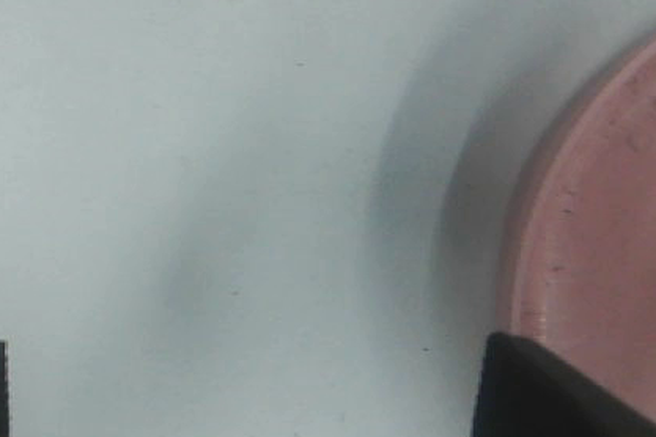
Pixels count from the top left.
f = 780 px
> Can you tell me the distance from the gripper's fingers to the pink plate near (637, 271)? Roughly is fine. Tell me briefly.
Measured at the fingertips, my distance to the pink plate near (637, 271) is 18 cm.
